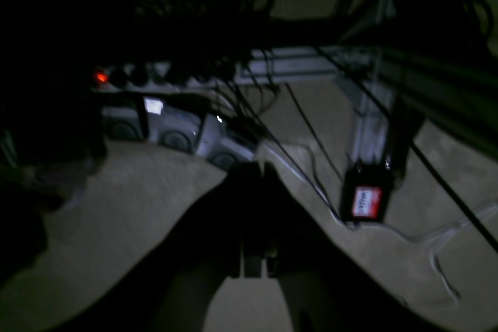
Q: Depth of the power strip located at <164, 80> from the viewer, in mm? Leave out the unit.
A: 495
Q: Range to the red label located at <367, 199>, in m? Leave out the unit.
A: 0.60
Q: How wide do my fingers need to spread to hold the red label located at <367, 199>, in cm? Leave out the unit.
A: 6
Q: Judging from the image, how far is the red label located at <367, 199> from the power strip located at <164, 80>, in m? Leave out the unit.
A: 0.49
